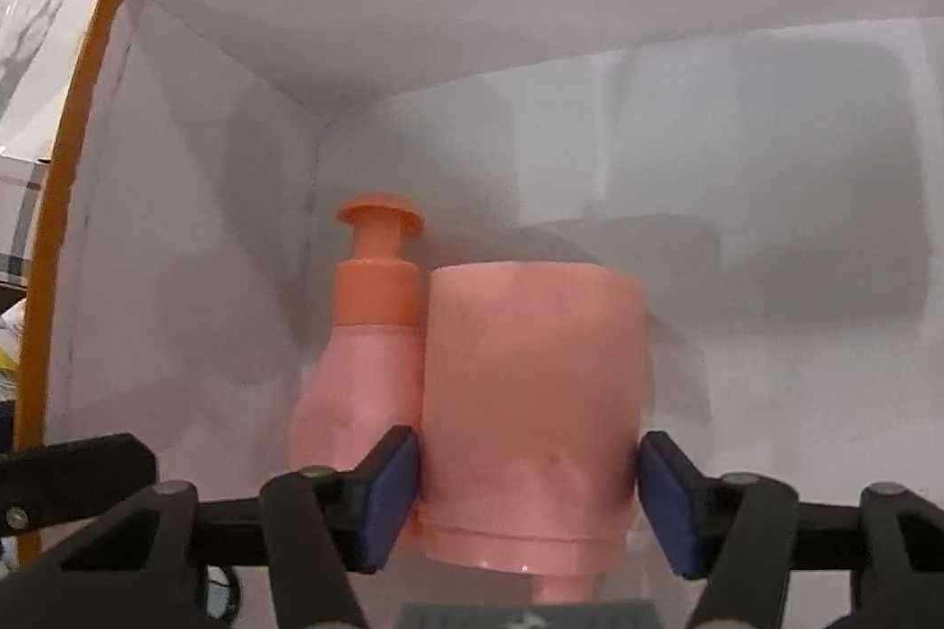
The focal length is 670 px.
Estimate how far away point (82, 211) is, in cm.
14.5
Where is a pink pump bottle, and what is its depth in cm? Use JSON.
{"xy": [364, 389], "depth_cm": 17.8}
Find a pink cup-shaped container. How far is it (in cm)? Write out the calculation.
Location: (533, 389)
Endpoints: (526, 572), (540, 262)
Apparent size = √((540 - 526)² + (572 - 262)²) = 310 px
Real size ≈ 6.4 cm
Distance from the camera = focal length × real size / apparent size = 670 × 6.4 / 310 = 13.8 cm
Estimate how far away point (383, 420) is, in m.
0.175
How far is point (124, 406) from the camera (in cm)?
15.0
